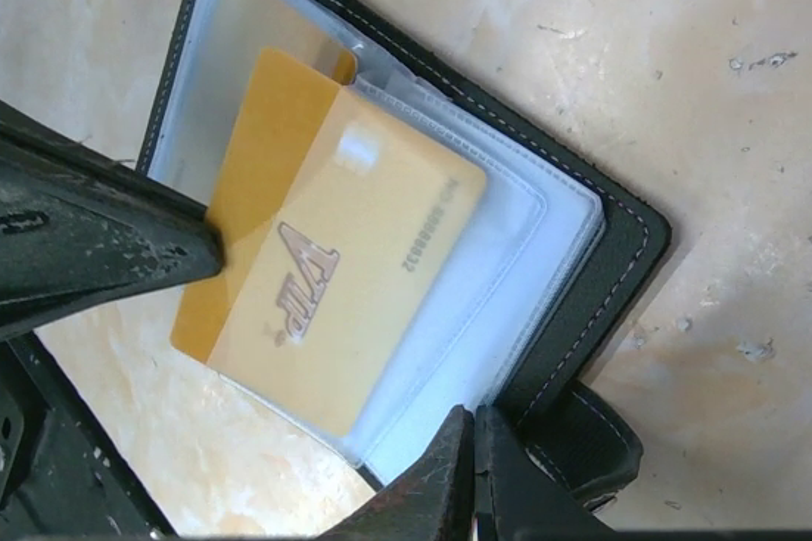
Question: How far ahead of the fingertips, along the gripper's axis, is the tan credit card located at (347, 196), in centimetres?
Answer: 3.3 centimetres forward.

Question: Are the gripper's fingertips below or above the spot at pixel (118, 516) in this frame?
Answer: In the frame, the gripper's fingertips are above the spot at pixel (118, 516).

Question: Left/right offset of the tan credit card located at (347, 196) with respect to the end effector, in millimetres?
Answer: It comes to 29 millimetres left.

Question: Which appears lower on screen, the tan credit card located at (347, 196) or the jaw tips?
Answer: The jaw tips are lower in the frame.

